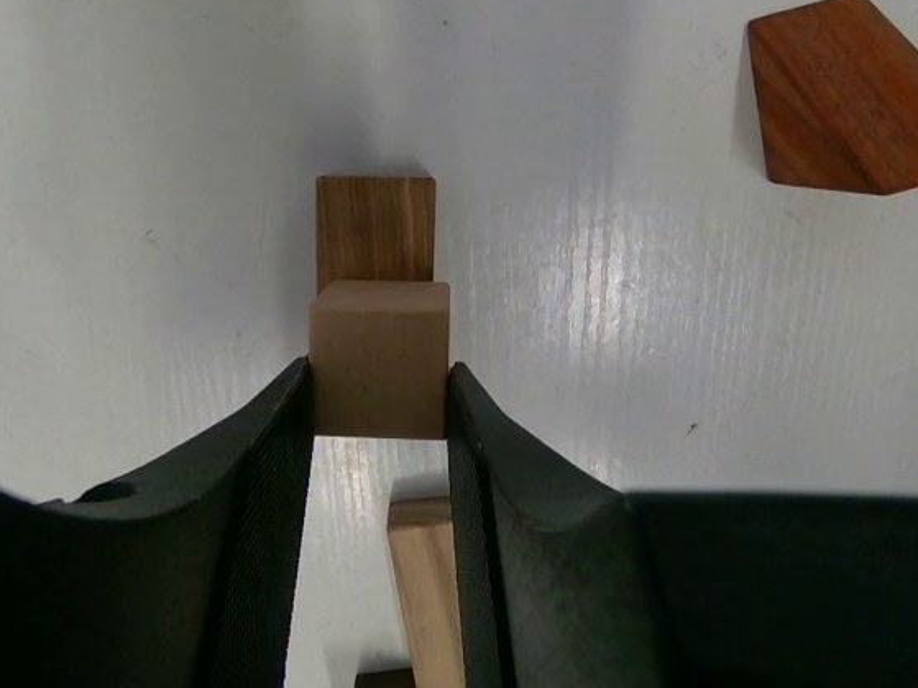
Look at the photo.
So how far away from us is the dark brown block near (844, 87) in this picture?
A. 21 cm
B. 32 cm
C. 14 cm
C
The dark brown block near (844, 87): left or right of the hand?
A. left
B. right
B
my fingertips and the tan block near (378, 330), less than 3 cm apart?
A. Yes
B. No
A
